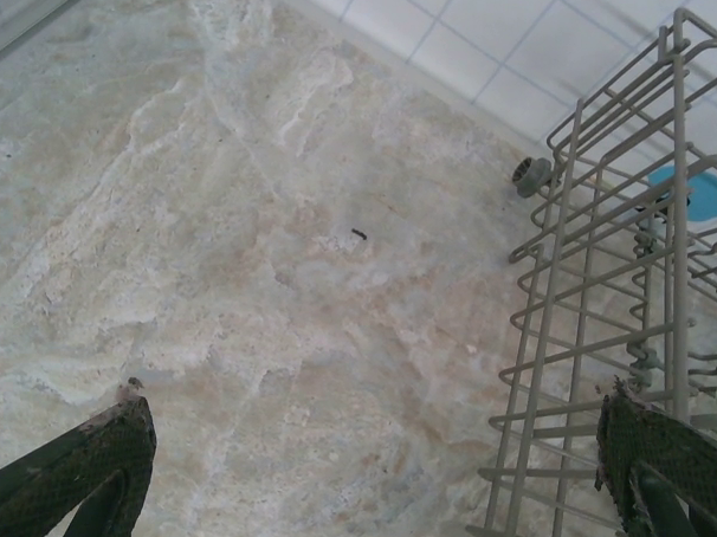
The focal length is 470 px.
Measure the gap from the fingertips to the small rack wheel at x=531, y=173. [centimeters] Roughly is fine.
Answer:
32cm
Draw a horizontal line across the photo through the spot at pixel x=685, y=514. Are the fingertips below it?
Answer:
no
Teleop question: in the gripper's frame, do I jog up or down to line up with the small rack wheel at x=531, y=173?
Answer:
down
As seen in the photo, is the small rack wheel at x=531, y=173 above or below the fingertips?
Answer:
above
